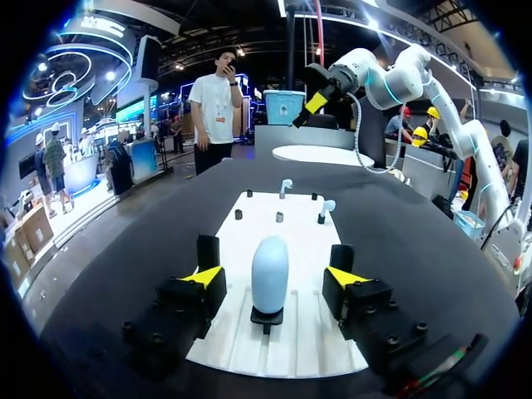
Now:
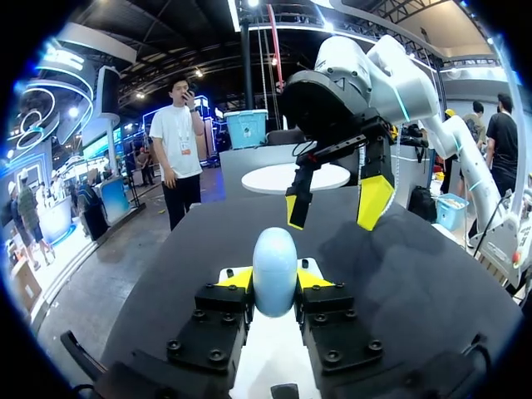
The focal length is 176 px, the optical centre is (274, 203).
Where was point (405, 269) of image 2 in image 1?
[405, 225]
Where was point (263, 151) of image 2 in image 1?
[298, 130]
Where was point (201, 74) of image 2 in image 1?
[243, 53]
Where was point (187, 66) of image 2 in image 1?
[229, 44]
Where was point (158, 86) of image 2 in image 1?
[198, 60]
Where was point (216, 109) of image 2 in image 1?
[255, 89]
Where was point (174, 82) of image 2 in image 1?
[221, 53]
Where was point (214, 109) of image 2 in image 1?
[254, 89]
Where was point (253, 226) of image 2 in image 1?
[277, 176]
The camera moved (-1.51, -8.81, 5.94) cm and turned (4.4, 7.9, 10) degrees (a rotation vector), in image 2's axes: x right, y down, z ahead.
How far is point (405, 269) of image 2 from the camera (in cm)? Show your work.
In image 1: (405, 225)
Lens distortion: too large to triangulate
Depth ≈ 21.2 cm
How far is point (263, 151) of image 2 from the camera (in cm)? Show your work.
In image 1: (298, 130)
Lens distortion: small
Without the rotation = (298, 130) rotated by (-4.4, -7.9, -10) degrees = (262, 145)
Shift in y = 145 - 151 = -6 px, too small to triangulate
Depth ≈ 123.3 cm
